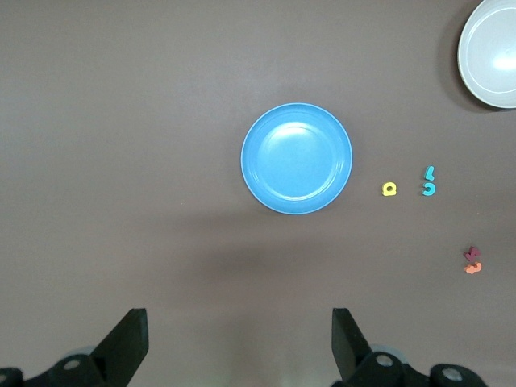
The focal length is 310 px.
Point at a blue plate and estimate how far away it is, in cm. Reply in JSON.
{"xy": [297, 157], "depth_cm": 56.8}
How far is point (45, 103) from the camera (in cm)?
55.0
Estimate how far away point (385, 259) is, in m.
0.611
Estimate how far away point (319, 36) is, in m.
0.539
